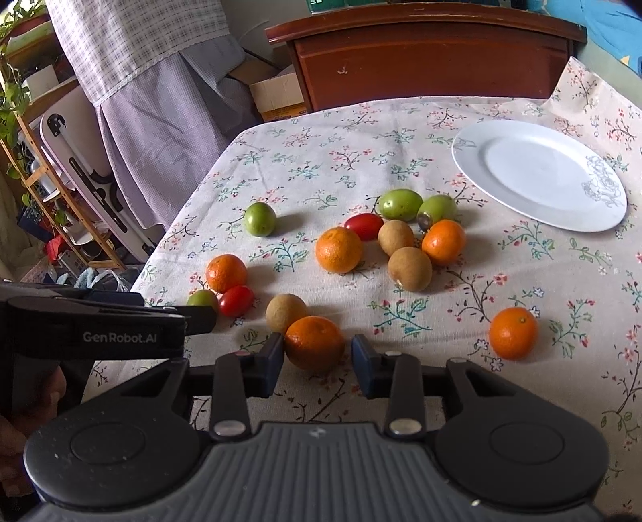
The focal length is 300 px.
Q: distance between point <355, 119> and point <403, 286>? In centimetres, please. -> About 30.8 centimeters
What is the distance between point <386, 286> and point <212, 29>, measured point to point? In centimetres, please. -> About 64.5 centimeters
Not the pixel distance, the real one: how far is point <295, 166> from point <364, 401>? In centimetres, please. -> About 28.0 centimeters
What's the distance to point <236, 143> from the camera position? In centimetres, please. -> About 43.4 centimeters
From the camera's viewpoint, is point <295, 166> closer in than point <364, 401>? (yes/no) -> No
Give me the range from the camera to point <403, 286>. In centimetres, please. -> About 18.4 centimeters
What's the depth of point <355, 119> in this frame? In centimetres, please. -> About 39.2 centimeters
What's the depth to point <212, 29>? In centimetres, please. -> About 45.5 centimeters
